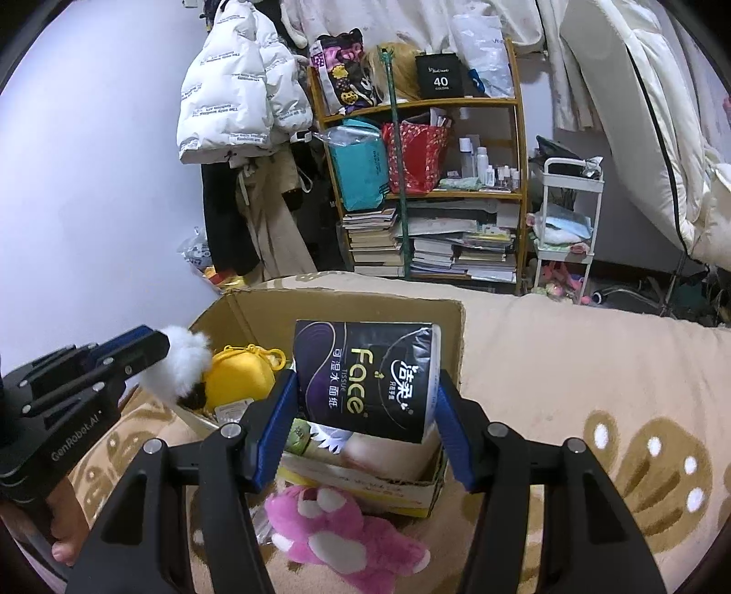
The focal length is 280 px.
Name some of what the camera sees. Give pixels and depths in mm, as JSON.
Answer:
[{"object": "pink plush", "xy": [347, 535], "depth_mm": 138}, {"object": "yellow round plush", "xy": [238, 379], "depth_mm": 243}, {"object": "black tissue pack", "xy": [366, 375], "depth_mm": 105}]

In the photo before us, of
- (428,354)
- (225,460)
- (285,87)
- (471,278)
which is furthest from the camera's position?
(471,278)

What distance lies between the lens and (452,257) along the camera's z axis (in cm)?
101.2

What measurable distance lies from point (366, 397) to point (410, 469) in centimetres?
8.1

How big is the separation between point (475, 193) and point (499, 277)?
32.4cm

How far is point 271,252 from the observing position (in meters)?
1.09

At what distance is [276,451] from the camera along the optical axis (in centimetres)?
7.8

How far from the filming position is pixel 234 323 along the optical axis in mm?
297

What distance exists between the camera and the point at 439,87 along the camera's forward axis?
2.201ft

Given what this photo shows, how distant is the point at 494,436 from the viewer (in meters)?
0.07

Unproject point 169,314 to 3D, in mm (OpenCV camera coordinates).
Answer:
(-836, 48, 1003)

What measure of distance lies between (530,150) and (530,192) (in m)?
0.15

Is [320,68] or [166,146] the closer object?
[320,68]

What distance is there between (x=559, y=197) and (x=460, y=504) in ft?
3.40

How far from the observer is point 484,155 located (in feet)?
2.72

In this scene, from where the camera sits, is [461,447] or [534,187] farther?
[534,187]

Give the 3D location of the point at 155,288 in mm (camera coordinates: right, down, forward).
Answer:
(-857, -63, 922)

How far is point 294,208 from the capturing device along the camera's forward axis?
1069 millimetres
